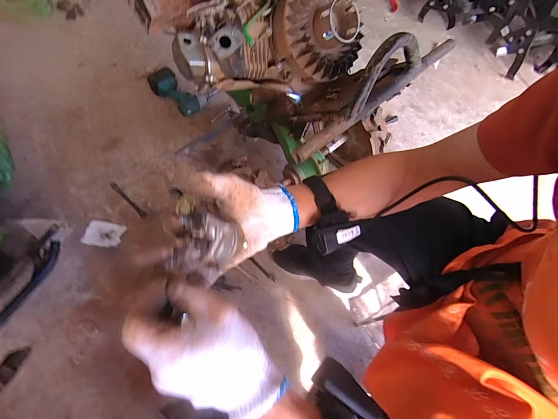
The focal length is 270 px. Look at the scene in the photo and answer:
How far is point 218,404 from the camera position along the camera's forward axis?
240 millimetres

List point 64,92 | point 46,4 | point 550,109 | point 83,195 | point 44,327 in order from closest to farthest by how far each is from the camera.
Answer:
point 550,109, point 44,327, point 83,195, point 64,92, point 46,4

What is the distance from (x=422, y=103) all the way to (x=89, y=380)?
163.0cm

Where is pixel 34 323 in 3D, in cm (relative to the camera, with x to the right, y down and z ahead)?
(-71.4, 33.2, 78.8)

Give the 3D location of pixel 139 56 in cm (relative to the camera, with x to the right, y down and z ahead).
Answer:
(-71.9, -79.1, 139.8)

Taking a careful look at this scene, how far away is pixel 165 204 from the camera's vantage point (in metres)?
0.994

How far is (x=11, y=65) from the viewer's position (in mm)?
1370

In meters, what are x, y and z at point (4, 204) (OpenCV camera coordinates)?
(-1.016, -0.017, 0.999)

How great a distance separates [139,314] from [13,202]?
1.148 metres

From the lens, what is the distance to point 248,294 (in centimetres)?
83.6

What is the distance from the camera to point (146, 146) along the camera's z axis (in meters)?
1.106

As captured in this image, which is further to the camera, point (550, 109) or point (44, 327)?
point (44, 327)

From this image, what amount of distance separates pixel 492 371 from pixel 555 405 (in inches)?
2.93

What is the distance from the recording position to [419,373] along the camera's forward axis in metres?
0.417

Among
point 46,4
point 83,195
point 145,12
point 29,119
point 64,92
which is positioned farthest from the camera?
point 46,4

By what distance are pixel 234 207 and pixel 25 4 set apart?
1980 mm

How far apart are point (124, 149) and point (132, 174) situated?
138 mm

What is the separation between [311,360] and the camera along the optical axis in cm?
76.3

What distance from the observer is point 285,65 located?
1.744ft

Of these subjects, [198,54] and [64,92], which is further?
[64,92]

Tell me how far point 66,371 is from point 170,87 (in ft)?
3.585

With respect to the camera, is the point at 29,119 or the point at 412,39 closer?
the point at 412,39

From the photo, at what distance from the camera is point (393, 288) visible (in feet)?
2.849
